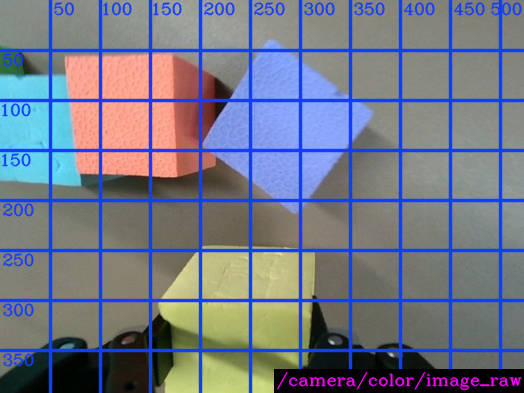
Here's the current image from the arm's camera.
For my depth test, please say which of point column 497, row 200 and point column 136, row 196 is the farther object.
point column 136, row 196

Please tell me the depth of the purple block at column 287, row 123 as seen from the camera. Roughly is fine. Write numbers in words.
one hundred forty-eight millimetres

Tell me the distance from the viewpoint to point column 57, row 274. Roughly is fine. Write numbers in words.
two hundred sixty-four millimetres

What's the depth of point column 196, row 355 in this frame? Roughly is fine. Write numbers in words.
one hundred twenty-eight millimetres

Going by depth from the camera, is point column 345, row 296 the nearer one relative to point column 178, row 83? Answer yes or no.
no

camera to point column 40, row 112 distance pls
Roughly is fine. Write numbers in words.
one hundred seventy-one millimetres

